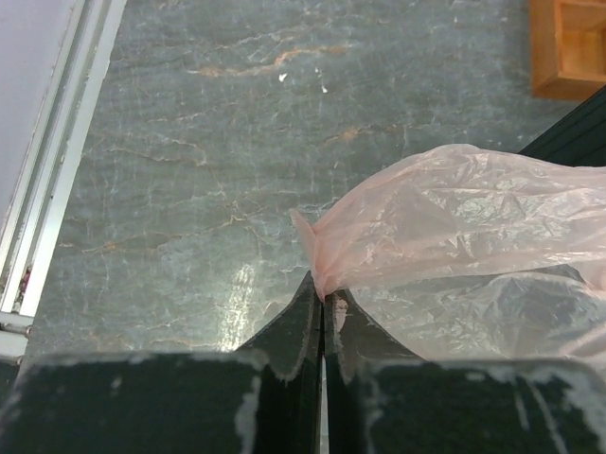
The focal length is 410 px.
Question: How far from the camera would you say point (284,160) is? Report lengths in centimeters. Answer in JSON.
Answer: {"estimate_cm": 43.2}

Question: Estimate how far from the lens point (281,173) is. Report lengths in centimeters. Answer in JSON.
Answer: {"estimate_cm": 43.0}

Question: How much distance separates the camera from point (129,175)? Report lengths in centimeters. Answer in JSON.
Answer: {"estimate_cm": 42.7}

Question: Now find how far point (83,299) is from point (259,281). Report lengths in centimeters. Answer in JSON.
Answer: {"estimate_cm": 17.1}

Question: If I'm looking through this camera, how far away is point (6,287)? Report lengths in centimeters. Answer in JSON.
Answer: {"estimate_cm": 42.4}

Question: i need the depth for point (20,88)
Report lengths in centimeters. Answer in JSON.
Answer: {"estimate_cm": 44.2}

